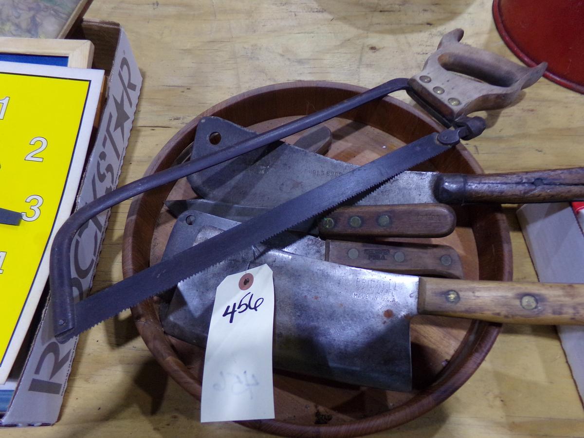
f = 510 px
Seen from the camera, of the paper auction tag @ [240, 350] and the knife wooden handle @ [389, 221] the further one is the knife wooden handle.
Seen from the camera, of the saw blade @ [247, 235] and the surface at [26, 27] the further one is the surface at [26, 27].
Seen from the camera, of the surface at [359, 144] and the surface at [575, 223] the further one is the surface at [359, 144].
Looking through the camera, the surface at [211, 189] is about 49.5 cm away.
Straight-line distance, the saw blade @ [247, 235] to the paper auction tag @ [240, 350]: 10.7 cm.
